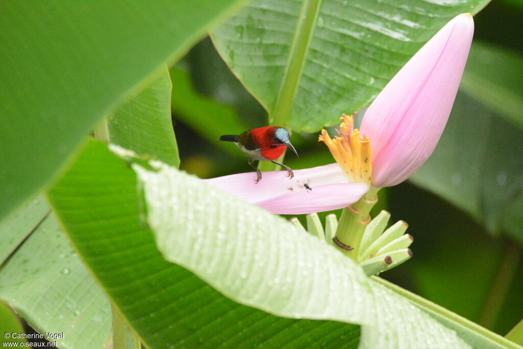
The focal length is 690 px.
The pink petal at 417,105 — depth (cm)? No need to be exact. 73 centimetres
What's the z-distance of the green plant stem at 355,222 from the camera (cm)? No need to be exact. 79 centimetres
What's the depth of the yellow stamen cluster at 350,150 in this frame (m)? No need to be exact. 0.81 metres
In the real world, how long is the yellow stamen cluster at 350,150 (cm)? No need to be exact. 8 centimetres
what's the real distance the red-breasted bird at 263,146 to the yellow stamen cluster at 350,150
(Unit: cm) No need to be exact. 13 centimetres
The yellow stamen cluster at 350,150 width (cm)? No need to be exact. 5 centimetres
